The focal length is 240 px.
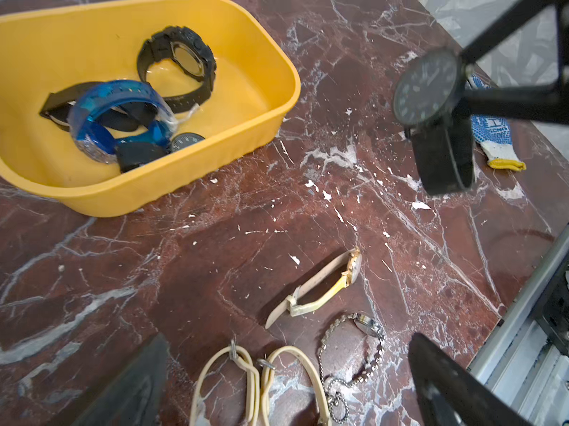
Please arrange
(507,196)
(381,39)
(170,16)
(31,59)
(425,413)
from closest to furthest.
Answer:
(425,413) → (31,59) → (170,16) → (507,196) → (381,39)

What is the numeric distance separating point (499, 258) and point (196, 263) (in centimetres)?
37.9

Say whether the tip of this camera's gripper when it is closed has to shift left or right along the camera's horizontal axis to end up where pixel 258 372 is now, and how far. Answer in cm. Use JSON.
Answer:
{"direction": "left", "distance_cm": 2.2}

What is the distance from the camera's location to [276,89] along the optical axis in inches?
10.95

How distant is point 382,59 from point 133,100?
41.3cm

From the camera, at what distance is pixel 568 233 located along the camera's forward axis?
0.367 metres

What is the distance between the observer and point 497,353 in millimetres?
257

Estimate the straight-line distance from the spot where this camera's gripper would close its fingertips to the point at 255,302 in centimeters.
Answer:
12.7

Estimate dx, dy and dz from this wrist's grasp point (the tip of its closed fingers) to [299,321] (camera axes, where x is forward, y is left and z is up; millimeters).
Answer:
(124, -12, -44)

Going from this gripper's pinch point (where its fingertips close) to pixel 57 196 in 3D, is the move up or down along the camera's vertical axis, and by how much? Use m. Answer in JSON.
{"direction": "up", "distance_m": 0.060}

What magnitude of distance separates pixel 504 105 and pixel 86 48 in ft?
1.086

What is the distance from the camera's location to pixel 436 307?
26.0cm

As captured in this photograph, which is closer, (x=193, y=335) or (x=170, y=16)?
(x=193, y=335)

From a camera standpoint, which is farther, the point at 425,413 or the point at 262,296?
the point at 262,296

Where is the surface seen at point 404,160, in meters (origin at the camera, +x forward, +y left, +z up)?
(0.336, -0.171, 0.069)

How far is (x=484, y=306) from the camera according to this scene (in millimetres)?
276

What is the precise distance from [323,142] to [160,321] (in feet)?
0.832

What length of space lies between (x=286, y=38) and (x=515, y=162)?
16.33 inches

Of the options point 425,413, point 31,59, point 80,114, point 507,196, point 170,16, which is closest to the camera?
point 425,413

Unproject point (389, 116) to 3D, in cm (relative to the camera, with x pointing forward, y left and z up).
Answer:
(36.6, -16.4, 14.1)

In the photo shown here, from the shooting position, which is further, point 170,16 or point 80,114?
point 170,16

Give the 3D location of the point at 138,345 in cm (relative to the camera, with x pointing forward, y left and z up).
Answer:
(18.4, 11.1, -9.4)

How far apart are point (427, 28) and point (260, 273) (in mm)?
623

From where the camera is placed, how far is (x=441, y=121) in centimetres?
12.6

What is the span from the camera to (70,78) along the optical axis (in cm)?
23.5

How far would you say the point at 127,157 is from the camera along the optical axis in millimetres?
205

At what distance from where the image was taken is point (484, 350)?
255mm
